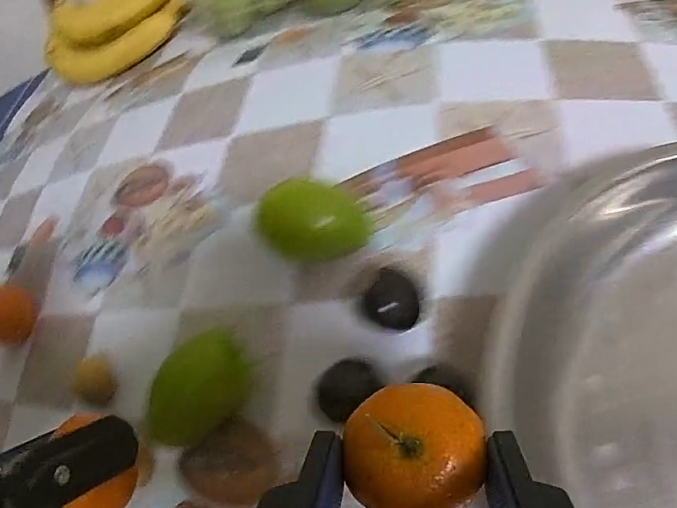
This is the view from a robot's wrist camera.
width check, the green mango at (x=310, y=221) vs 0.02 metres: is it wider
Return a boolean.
true
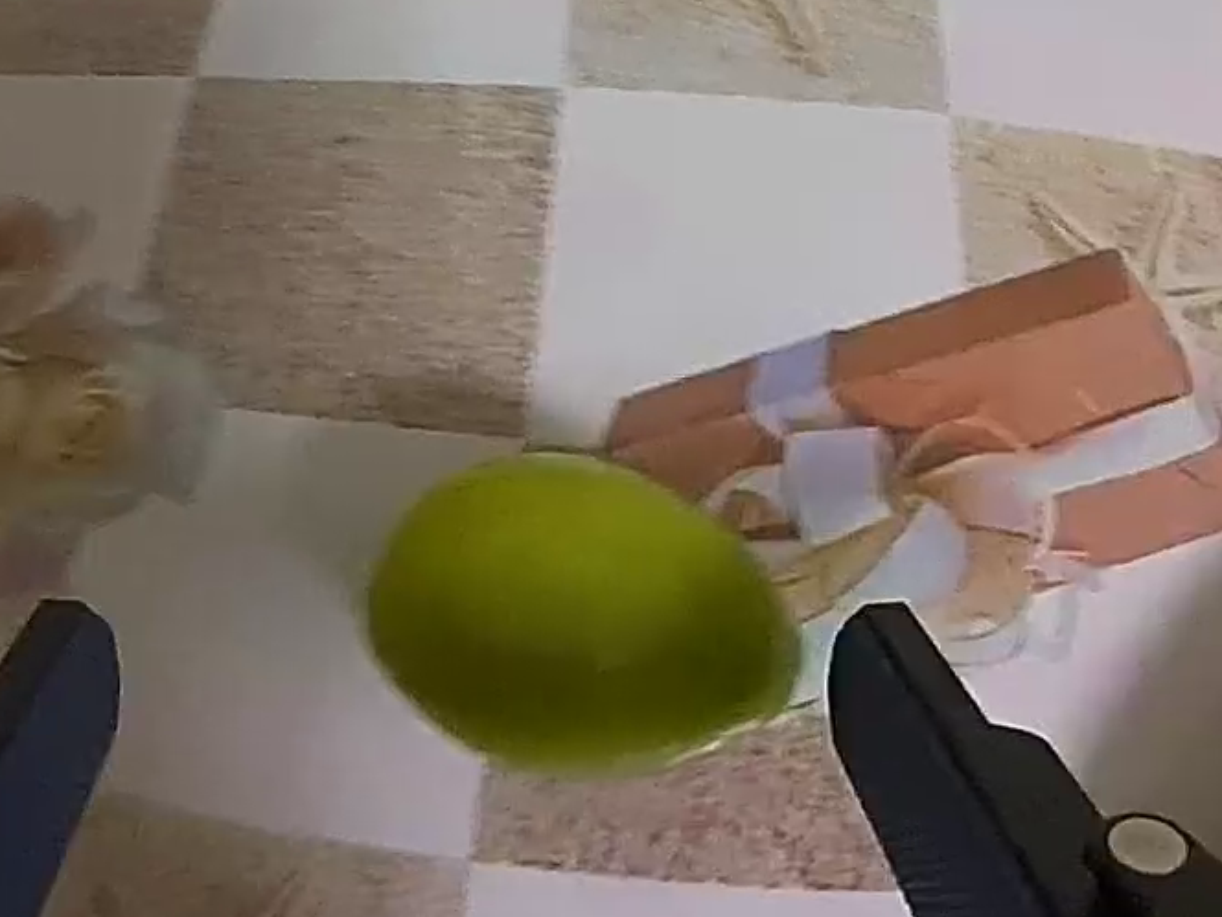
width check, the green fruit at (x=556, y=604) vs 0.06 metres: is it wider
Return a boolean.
false
